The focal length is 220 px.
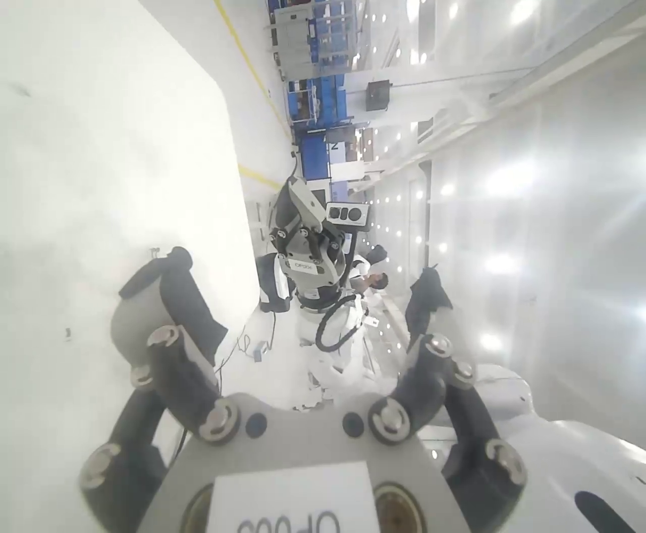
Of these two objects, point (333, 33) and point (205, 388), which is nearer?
point (205, 388)

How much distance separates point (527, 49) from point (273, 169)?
5040mm

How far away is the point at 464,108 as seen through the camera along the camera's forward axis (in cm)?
482.4

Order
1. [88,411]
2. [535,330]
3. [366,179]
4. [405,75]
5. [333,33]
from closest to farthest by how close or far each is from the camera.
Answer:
[88,411] → [535,330] → [333,33] → [405,75] → [366,179]

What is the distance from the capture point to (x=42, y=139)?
197 millimetres

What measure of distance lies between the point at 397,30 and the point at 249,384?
717.5cm

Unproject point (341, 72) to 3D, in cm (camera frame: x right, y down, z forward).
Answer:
(66.5, -408.0, 477.9)

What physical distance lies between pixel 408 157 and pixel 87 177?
7.198m

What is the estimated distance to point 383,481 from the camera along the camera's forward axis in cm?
5.2

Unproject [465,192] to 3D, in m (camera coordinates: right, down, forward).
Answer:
(3.404, -1.602, 4.962)

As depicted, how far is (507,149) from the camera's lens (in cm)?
420.4

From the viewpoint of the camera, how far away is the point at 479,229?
15.144 ft

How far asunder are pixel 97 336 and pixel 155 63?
39.8 centimetres

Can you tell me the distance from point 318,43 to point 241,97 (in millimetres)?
3142

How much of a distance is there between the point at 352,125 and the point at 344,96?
625 millimetres

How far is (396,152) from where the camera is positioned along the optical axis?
255.82 inches

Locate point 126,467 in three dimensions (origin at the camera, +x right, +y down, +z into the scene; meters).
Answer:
(-0.051, 0.056, 0.062)

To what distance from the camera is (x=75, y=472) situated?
198mm

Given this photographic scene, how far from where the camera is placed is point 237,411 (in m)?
0.061

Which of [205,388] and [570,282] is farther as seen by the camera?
[570,282]

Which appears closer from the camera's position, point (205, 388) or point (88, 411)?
point (205, 388)

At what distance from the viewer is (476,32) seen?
4.426 metres

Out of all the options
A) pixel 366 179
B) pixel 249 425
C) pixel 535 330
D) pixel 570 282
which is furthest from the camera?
pixel 366 179
